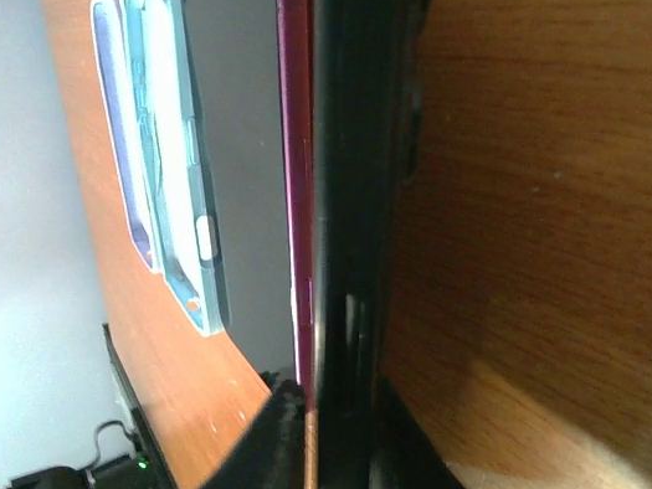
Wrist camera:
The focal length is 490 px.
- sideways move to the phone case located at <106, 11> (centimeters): left by 13.0
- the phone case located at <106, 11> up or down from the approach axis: up
